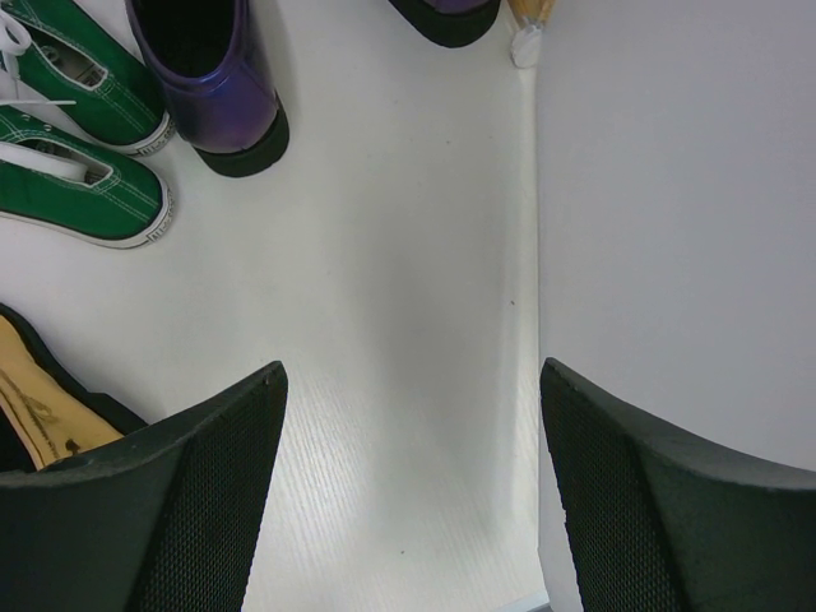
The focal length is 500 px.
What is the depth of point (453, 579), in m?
0.36
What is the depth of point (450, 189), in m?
0.40
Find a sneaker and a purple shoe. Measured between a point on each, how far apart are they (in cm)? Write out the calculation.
Sneaker: at (69, 185), depth ~ 32.5 cm
Purple shoe: at (202, 51), depth ~ 31.1 cm
Difference in the image plane ~ 12.4 cm
Depth difference = 32.5 - 31.1 = 1.4 cm
Total distance = sqrt(difference in the image plane**2 + depth difference**2) = sqrt(12.4**2 + 1.4**2) = 12.5 cm
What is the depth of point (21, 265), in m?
0.37
